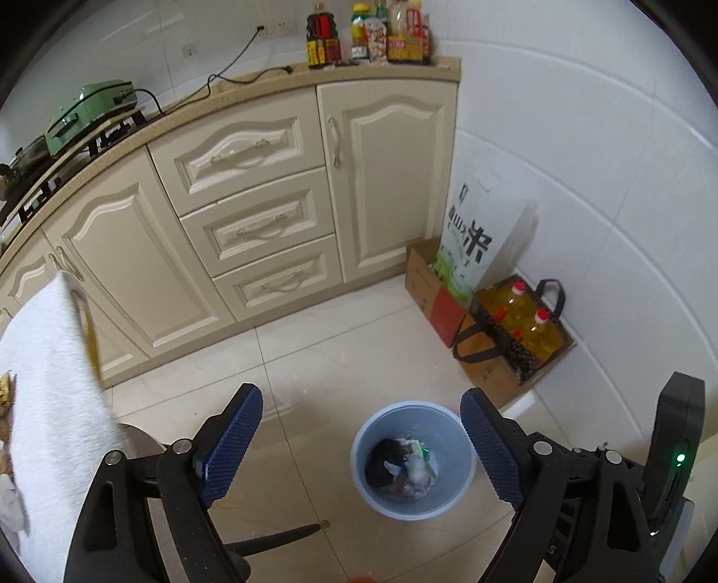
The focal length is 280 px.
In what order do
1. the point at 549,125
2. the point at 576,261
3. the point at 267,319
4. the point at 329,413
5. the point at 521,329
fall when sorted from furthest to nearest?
the point at 267,319
the point at 329,413
the point at 521,329
the point at 576,261
the point at 549,125

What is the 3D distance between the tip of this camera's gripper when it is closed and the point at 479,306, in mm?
574

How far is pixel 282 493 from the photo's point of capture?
24.61 inches

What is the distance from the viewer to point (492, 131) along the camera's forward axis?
21.52 inches

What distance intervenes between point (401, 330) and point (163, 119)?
3.072 feet

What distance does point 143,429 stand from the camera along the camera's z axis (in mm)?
731

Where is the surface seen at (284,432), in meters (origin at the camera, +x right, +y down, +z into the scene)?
(-0.207, 0.358, 0.743)

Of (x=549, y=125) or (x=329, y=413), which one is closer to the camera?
(x=549, y=125)

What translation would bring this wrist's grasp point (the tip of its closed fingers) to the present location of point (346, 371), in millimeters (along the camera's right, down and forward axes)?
(-28, 158, 734)

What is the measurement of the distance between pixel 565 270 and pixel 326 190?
662 millimetres

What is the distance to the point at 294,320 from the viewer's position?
1.00m

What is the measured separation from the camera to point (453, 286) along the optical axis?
0.77 m

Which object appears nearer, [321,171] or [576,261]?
[576,261]

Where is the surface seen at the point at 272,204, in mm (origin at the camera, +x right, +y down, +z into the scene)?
(-223, -284, 696)

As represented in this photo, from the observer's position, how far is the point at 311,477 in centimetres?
65.5

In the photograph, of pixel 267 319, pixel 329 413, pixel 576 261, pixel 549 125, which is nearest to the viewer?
pixel 549 125

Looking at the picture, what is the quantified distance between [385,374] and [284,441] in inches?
14.52

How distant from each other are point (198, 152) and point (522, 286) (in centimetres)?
88.3

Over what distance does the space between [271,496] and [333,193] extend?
0.87m

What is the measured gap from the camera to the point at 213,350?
93.7 centimetres

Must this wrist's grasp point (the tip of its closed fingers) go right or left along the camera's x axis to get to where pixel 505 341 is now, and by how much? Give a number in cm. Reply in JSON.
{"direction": "right", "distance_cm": 34.7}

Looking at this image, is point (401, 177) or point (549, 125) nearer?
point (549, 125)

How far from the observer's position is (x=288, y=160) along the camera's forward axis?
619 millimetres

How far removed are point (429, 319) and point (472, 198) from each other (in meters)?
0.46

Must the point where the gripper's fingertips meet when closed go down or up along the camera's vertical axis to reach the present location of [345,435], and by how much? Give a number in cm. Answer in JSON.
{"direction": "down", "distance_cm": 31.8}

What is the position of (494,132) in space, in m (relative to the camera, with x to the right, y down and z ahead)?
(0.355, -0.453, 0.545)

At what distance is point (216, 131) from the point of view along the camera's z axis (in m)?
0.48
